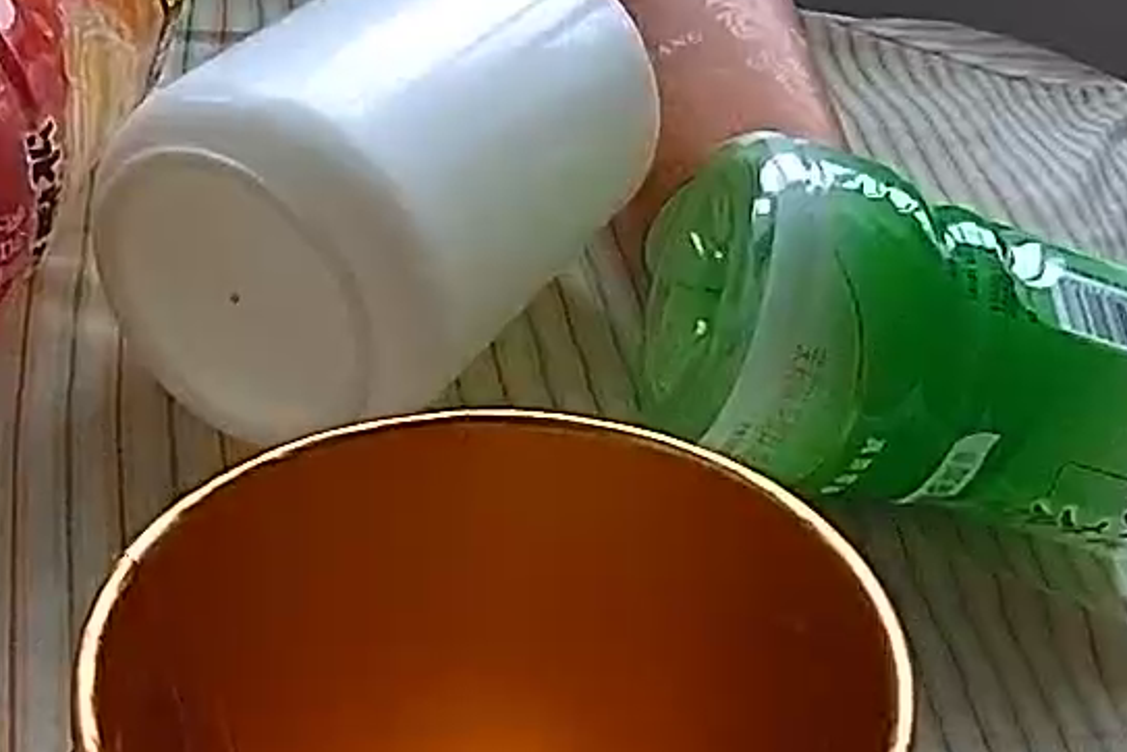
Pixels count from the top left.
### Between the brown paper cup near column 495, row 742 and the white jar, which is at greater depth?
The white jar, I'd say.

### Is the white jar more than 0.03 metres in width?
yes

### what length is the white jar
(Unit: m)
I'd put the white jar at 0.111 metres.

